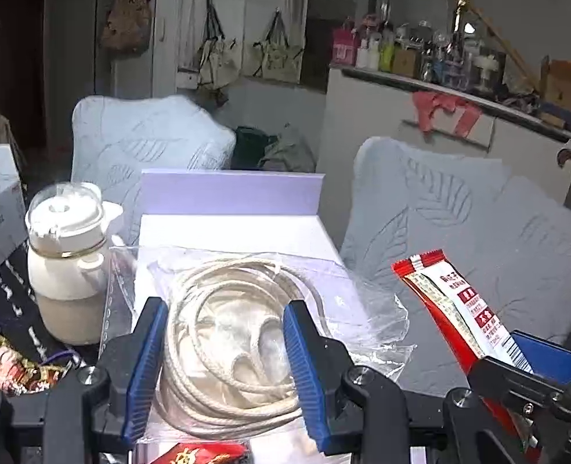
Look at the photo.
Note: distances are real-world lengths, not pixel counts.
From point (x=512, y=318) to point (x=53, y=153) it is 3635 mm.
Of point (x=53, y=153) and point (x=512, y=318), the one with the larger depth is point (x=53, y=153).
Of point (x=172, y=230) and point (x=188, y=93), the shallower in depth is point (x=172, y=230).
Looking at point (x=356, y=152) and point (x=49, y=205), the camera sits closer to point (x=49, y=205).
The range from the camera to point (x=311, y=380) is 82 mm.
